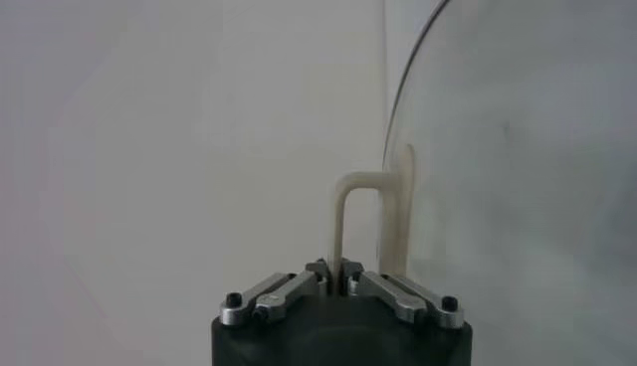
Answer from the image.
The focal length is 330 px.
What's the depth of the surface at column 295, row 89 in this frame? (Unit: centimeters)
That's 46.1 centimeters.
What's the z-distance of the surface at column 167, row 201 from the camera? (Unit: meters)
About 0.470 meters from the camera.
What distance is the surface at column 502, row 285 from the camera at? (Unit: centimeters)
Estimated at 23.5 centimeters.
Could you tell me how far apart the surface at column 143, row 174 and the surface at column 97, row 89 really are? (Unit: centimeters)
12.7 centimeters
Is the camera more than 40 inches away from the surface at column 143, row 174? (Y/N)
N
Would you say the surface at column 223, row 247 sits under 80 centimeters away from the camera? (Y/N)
Y
